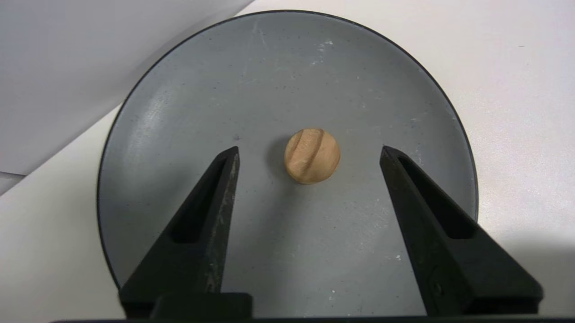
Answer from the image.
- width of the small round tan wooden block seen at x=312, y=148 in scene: 1.4 in
